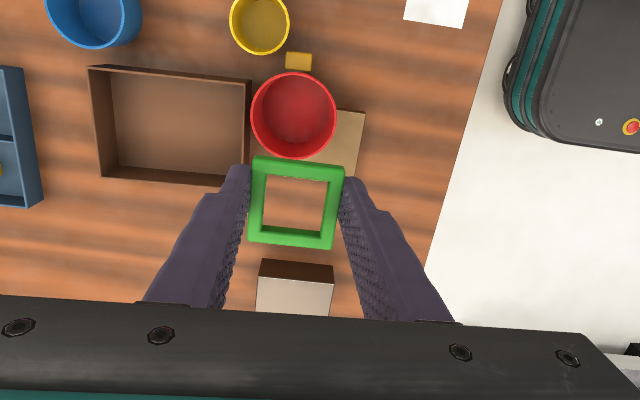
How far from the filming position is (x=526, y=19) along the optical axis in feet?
3.734

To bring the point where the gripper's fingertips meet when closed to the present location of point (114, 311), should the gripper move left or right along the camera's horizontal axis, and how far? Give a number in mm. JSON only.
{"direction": "left", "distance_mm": 26}

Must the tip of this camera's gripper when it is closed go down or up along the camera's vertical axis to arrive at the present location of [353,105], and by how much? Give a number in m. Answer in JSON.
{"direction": "up", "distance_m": 0.105}

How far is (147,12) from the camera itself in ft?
1.274

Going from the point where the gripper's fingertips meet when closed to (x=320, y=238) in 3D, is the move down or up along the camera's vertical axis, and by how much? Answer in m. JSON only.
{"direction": "down", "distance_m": 0.028}

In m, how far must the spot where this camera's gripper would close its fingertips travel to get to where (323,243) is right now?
0.035

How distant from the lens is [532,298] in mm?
1604

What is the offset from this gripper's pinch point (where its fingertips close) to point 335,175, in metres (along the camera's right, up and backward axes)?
(0.022, 0.008, 0.012)

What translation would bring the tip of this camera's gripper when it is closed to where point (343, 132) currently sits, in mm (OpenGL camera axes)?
(41, 73, -221)

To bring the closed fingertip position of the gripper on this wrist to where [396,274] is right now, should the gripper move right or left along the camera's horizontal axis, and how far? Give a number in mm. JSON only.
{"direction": "right", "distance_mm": 38}

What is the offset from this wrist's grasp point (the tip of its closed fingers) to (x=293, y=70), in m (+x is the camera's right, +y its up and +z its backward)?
(-0.016, 0.141, -0.207)

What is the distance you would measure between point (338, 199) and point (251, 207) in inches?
1.89

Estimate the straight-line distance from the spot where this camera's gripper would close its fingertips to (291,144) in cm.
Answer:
21.9

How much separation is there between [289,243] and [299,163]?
0.157 feet

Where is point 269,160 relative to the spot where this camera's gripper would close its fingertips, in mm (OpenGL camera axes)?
(-13, 15, 15)

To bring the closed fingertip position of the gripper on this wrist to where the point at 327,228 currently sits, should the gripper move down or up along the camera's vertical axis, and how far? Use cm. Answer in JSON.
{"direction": "down", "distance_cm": 2.2}

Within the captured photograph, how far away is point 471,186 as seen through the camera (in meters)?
1.392

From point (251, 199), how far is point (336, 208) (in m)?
0.047

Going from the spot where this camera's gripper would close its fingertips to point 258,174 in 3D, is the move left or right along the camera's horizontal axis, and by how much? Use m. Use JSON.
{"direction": "left", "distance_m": 0.019}

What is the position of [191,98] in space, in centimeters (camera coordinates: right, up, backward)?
(-14.7, 11.6, -42.1)
